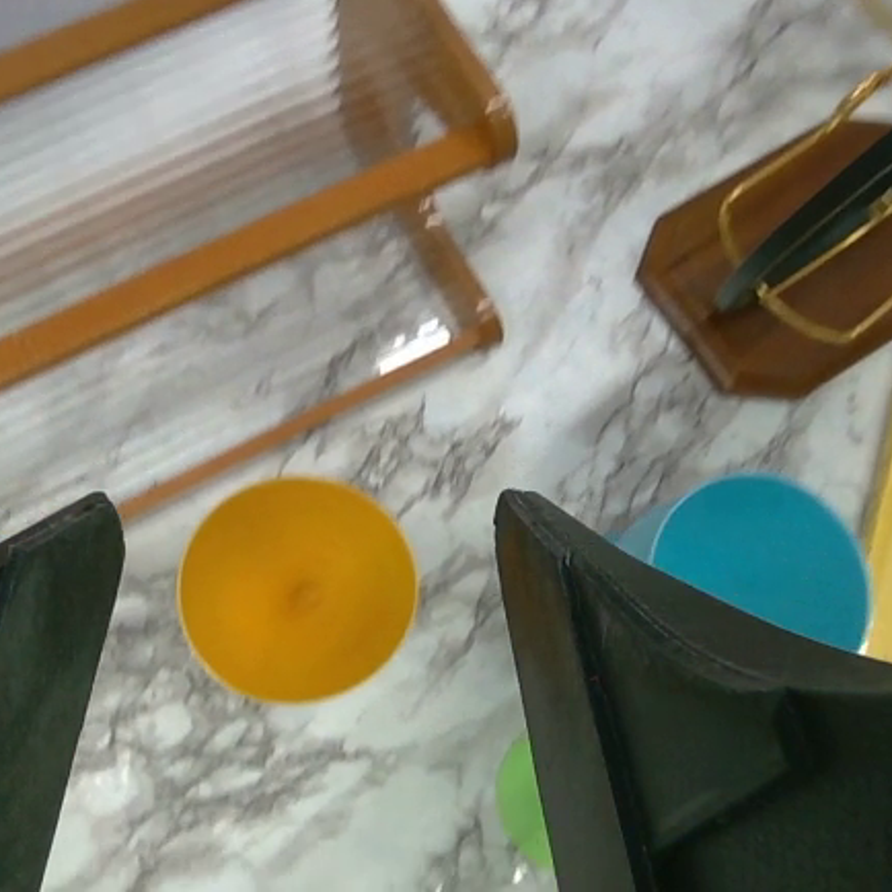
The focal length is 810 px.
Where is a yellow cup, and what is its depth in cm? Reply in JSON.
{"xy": [301, 572], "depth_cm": 36.4}
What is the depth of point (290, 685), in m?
0.287
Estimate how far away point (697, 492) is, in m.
0.297
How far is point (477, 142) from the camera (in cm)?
34.0
